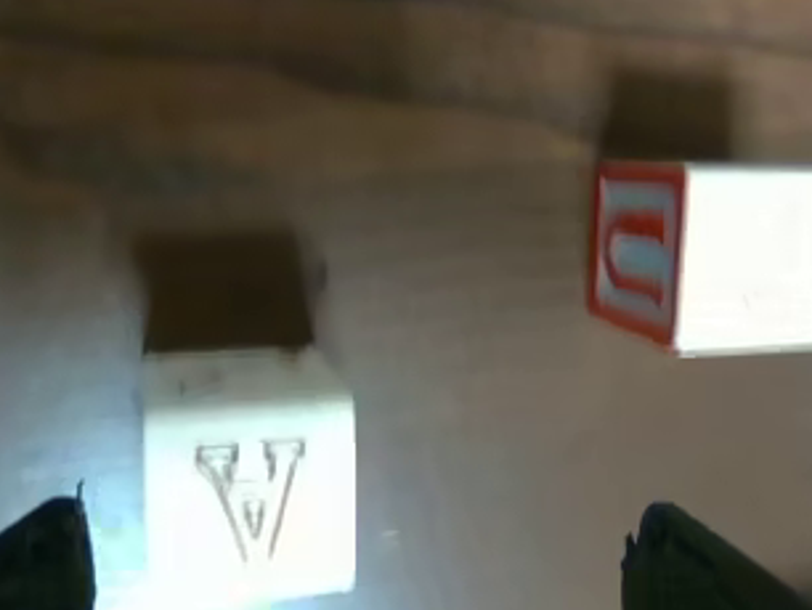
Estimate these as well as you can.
**Question:** I'm wondering whether the whitish block seen at (245, 409) is less wide than 1.4 centimetres. Return a boolean.
**Answer:** False

